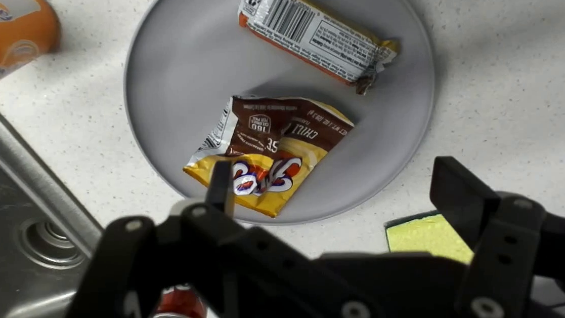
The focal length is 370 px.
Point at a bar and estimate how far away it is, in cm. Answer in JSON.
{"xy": [315, 34], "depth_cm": 27.5}
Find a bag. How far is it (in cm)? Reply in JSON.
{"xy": [268, 149], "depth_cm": 30.7}
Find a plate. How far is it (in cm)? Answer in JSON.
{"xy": [173, 70], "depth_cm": 31.7}
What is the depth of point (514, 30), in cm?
30.1
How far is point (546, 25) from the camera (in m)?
0.30
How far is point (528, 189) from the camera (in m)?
0.38
